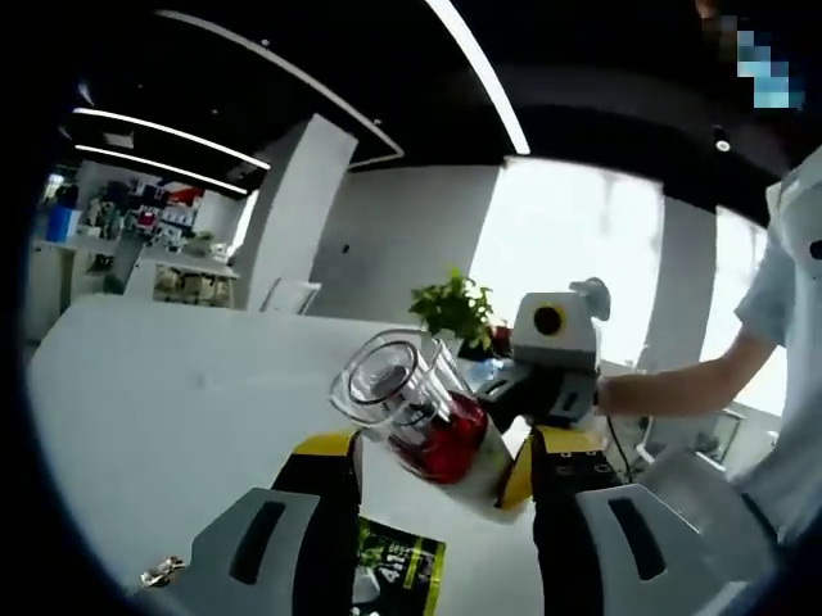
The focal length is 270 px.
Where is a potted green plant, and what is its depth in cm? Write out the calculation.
Pixel: (455, 307)
Edge pixels: (413, 291), (488, 317)
Span in pixels = √((488 - 413)² + (317 - 291)²) = 79 px
Physical span ≈ 32.5 cm
Depth = focal length × physical span / span in pixels = 270 × 32.5 / 79 = 111.1 cm
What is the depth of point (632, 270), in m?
1.888
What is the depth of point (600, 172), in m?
2.017
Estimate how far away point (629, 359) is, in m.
1.859
